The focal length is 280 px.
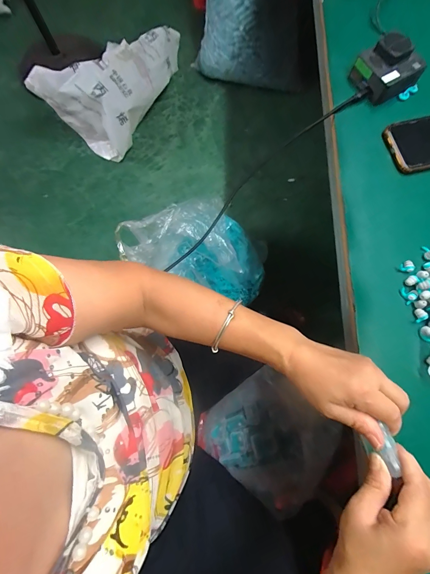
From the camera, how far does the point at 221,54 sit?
3.996 feet

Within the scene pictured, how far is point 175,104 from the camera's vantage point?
1.328 metres

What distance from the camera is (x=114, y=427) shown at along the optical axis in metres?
0.254

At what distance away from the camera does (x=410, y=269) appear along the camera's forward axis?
35.4 cm

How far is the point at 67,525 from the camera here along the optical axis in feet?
0.648

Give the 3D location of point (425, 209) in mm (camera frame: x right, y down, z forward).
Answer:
(288, -107, 383)

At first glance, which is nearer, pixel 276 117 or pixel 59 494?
pixel 59 494

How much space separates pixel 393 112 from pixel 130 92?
3.428ft

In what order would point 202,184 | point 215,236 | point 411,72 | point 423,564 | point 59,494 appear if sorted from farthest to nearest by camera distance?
1. point 202,184
2. point 215,236
3. point 411,72
4. point 423,564
5. point 59,494

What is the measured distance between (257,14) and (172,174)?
25.13 inches

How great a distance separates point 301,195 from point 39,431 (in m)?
1.152

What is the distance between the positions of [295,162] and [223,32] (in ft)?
2.021

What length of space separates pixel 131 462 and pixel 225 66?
1469 millimetres

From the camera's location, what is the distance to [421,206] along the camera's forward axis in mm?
384

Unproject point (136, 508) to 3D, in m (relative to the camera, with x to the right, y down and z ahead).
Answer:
(-0.071, 0.200, 0.253)

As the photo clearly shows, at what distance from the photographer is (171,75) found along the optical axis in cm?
127.9

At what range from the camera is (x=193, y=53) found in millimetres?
1329

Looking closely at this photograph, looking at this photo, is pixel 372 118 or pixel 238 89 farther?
pixel 238 89

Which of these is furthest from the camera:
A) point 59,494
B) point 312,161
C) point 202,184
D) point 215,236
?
point 202,184

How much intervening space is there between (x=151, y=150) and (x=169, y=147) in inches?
3.18

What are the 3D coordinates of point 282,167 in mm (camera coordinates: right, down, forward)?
(262, -461, 1079)

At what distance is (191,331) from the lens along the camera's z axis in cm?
31.3
